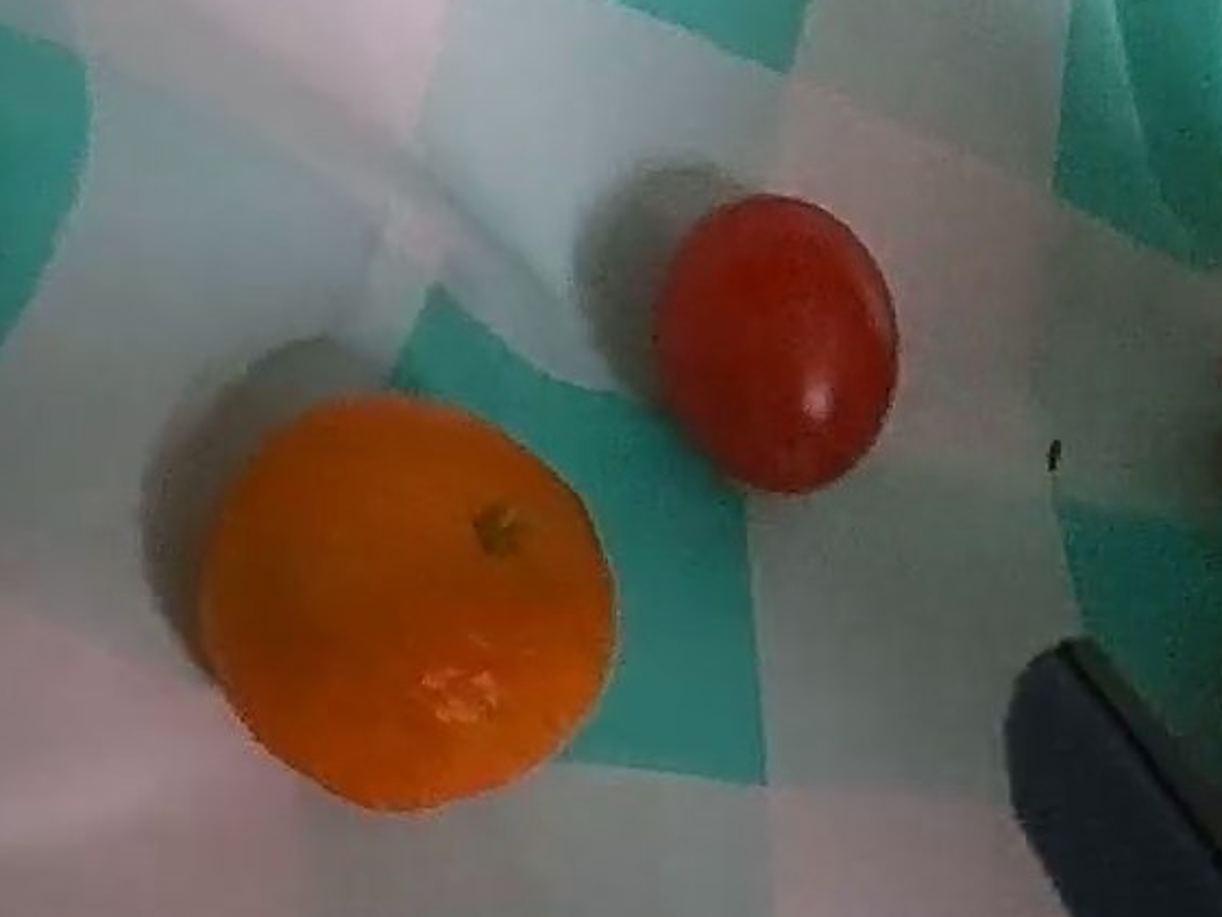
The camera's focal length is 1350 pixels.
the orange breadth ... 1.6 inches
